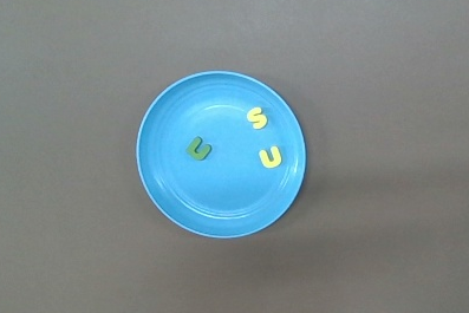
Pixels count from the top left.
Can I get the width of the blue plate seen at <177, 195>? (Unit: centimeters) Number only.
19.9
